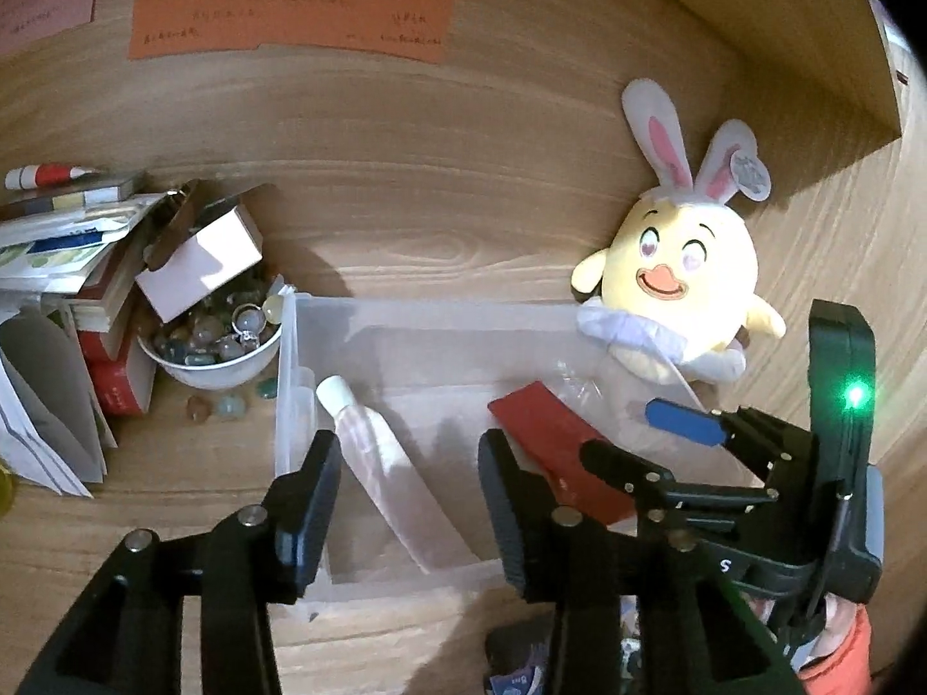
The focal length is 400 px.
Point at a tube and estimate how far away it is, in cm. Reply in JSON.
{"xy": [386, 460], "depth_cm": 21.8}
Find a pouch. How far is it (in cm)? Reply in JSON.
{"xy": [560, 460], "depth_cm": 23.5}
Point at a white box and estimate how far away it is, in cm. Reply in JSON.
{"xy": [199, 263], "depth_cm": 19.3}
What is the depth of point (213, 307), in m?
0.218
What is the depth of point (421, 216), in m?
0.300
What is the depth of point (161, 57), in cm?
16.0
